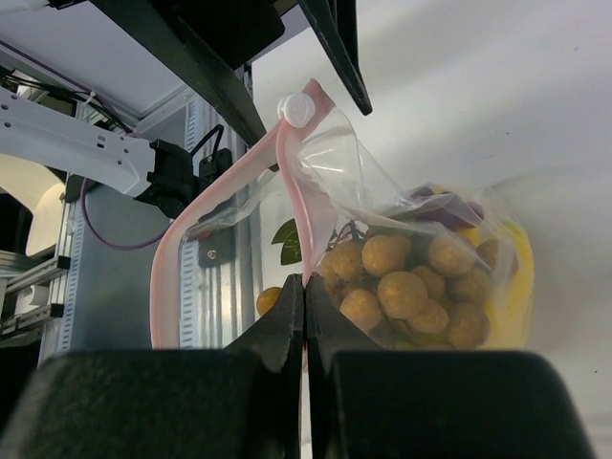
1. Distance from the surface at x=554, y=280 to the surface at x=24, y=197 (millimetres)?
2259 mm.
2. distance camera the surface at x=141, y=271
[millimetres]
685 mm.
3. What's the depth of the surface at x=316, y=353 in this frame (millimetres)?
76 mm.
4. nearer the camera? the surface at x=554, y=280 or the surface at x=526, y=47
The surface at x=554, y=280.
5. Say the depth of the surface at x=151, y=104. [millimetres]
802 mm.
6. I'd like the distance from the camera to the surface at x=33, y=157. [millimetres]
409 mm.
